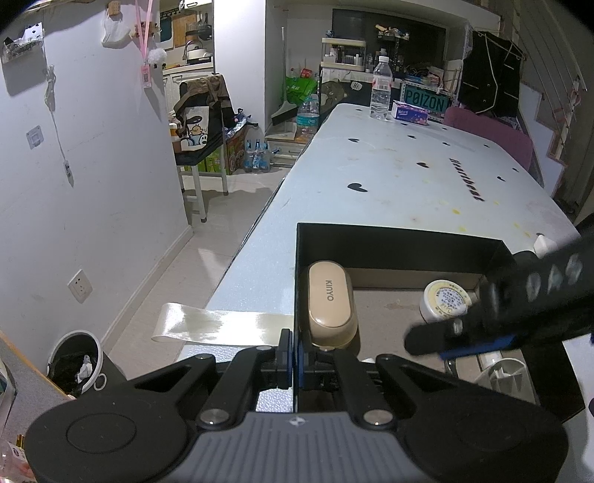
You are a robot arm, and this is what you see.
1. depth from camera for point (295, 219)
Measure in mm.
332mm
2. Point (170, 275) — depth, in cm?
125.5cm
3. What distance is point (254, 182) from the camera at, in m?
1.958m
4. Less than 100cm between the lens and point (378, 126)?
yep
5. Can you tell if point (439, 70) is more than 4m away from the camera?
nope
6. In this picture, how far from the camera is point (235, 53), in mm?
1549mm
